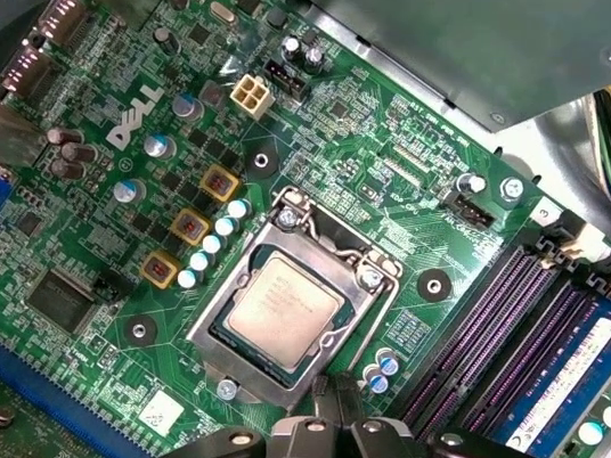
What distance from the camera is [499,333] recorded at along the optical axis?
156mm

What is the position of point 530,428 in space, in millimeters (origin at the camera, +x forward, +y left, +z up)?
(141, -71, -63)

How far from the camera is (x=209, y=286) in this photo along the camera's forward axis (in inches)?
6.35

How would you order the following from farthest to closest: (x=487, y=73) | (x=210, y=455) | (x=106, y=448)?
(x=106, y=448) > (x=487, y=73) > (x=210, y=455)

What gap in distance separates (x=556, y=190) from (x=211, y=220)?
0.420 feet

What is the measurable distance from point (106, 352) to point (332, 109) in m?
0.12

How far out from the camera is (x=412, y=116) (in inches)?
6.26

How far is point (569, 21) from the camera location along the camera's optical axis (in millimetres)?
90

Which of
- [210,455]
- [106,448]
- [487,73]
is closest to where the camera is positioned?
[210,455]

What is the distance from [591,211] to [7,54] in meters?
0.19

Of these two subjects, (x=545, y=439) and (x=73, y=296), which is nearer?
(x=545, y=439)

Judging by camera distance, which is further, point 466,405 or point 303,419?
point 466,405

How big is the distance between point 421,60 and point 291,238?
2.94 inches

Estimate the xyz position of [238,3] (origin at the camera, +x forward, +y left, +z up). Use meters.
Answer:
(0.157, 0.024, 0.080)

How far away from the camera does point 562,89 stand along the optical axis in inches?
4.42

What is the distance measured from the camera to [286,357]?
0.16m

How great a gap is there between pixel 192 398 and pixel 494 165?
5.39 inches

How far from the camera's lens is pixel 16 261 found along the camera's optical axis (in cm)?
16.4

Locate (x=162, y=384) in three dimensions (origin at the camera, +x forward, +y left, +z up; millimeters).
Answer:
(165, 52, -57)

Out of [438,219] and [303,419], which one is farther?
[438,219]

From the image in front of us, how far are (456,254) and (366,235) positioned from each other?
33 millimetres

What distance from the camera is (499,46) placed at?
113 mm

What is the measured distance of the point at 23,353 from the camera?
166 millimetres
